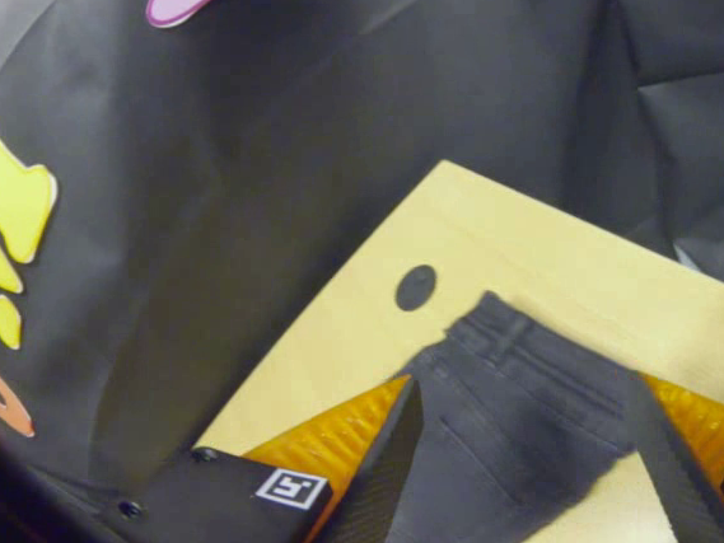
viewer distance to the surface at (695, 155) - 55.3 centimetres
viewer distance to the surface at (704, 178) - 57.5 centimetres
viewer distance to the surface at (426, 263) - 42.3 centimetres
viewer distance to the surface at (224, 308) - 55.0 centimetres
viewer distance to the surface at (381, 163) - 53.1 centimetres
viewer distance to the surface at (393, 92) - 48.1 centimetres
